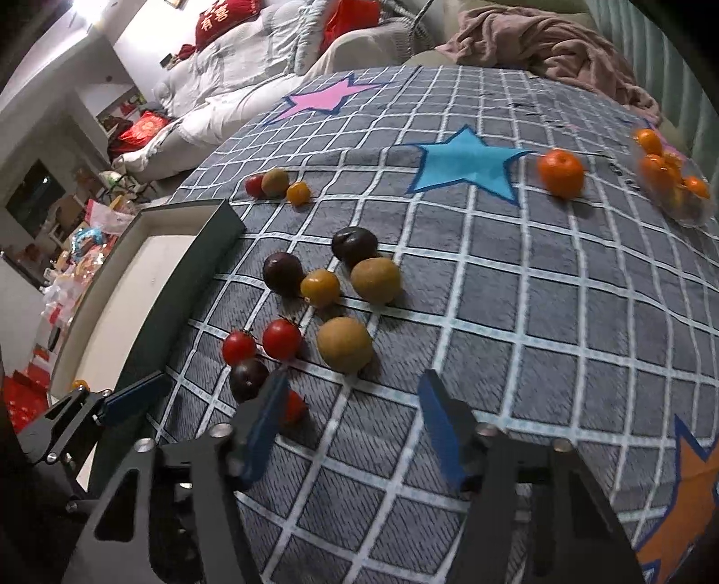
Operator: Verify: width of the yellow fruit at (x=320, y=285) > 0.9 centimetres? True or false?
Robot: True.
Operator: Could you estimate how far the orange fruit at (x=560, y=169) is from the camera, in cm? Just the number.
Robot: 13.6
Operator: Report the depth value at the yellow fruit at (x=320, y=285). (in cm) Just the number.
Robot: 15.0
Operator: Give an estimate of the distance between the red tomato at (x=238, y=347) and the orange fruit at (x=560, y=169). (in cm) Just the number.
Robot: 24.3
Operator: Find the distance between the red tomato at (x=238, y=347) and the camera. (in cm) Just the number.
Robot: 14.5
